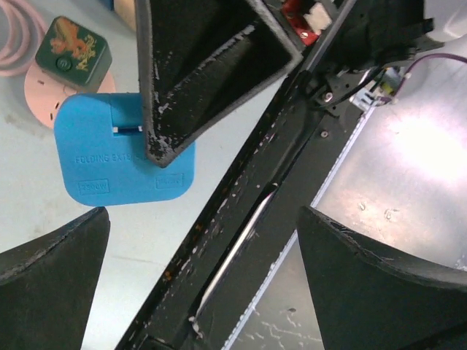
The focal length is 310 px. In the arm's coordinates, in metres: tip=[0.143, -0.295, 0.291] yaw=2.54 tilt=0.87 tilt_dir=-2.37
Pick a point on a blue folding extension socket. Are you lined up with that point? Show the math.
Blue folding extension socket: pixel (112, 178)
Going straight down, the gripper lands at: (157, 181)
Offset right in the picture ~ -0.042 m
Offset up in the picture ~ 0.016 m
Picture right, in the arm's axes = (cos(yaw), sin(yaw)) = (cos(2.54), sin(2.54)) = (-0.824, 0.566)
Picture up, in the arm's axes = (-sin(yaw), cos(yaw)) = (-0.566, -0.824)
Move = offset right * picture right + offset up * picture up = -0.042 * (-0.824, 0.566) + 0.016 * (-0.566, -0.824) = (0.026, -0.037) m
New position = tip + move = (0.143, -0.295) + (0.026, -0.037) = (0.169, -0.332) m
Distance to move = sqrt(0.026**2 + (-0.037)**2) = 0.045 m
Lined up (within 0.02 m)? 0.045 >= 0.02, so no
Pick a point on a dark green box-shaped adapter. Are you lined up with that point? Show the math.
Dark green box-shaped adapter: pixel (73, 55)
Going straight down, the gripper lands at: (157, 181)
Offset right in the picture ~ -0.089 m
Offset up in the picture ~ 0.132 m
Picture right, in the arm's axes = (cos(yaw), sin(yaw)) = (cos(2.54), sin(2.54)) = (-0.824, 0.566)
Picture up, in the arm's axes = (-sin(yaw), cos(yaw)) = (-0.566, -0.824)
Move = offset right * picture right + offset up * picture up = -0.089 * (-0.824, 0.566) + 0.132 * (-0.566, -0.824) = (-0.001, -0.159) m
New position = tip + move = (0.143, -0.295) + (-0.001, -0.159) = (0.142, -0.454) m
Distance to move = sqrt((-0.001)**2 + (-0.159)**2) = 0.159 m
Lined up (within 0.02 m)? 0.159 >= 0.02, so no
